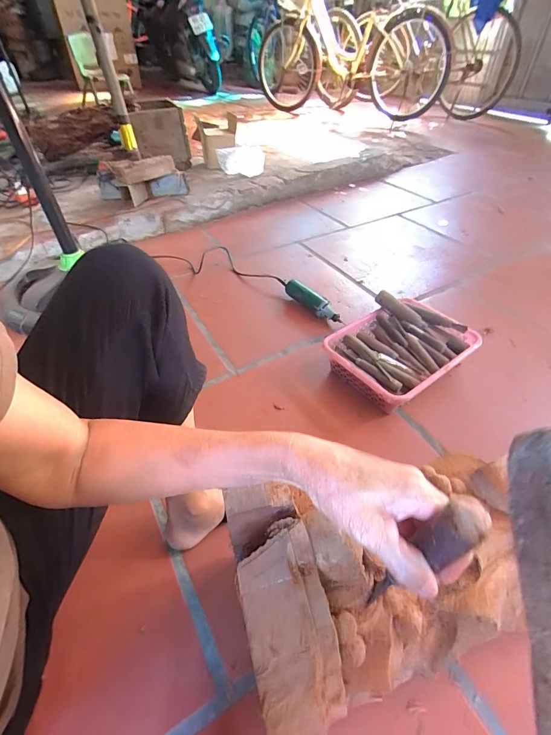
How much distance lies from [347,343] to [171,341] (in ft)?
1.765

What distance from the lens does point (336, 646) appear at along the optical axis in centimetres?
26.5

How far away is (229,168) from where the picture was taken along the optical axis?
173.6 cm

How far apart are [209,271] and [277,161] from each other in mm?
1219

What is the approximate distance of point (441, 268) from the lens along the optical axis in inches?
46.96

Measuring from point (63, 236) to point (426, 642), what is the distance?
119.2 cm

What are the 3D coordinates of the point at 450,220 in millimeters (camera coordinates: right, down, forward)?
(730, -614, 1465)

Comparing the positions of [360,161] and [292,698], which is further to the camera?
[360,161]

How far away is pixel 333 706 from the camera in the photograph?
27.1 centimetres

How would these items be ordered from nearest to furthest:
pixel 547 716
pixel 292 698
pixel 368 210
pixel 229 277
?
pixel 547 716
pixel 292 698
pixel 229 277
pixel 368 210

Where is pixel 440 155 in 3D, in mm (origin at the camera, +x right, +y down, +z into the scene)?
(984, -1266, 2097)

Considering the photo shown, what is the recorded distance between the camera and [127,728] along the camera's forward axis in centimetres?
42.5

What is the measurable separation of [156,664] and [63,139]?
2.517 m

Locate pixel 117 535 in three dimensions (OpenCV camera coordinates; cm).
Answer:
(-26.3, 28.0, 58.3)

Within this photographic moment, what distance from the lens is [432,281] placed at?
1146mm

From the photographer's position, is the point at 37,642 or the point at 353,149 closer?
the point at 37,642

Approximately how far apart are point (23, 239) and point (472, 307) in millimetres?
1498

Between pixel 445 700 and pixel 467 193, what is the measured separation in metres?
1.943

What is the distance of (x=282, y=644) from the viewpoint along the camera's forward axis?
25.2 centimetres

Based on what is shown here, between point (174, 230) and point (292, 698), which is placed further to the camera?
point (174, 230)

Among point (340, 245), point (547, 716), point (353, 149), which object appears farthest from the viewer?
point (353, 149)

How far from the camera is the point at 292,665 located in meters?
0.254

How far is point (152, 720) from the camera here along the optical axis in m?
0.431
